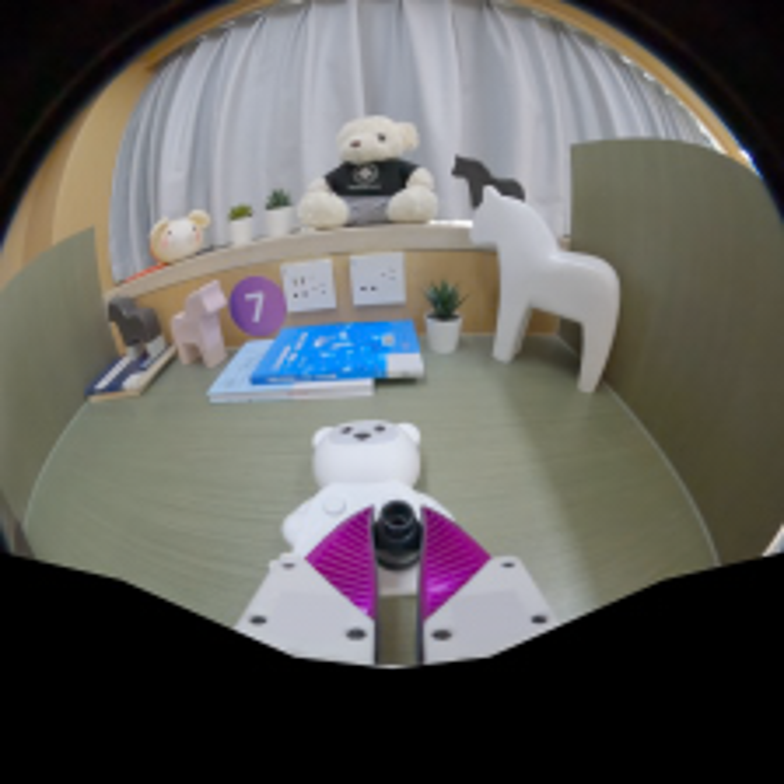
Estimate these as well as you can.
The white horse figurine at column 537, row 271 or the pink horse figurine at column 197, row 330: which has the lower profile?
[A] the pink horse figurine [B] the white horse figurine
A
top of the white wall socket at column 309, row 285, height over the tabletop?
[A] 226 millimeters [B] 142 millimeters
B
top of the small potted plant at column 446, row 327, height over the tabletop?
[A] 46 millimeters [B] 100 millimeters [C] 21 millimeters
B
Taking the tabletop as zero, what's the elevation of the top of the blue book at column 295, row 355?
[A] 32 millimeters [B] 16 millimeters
A
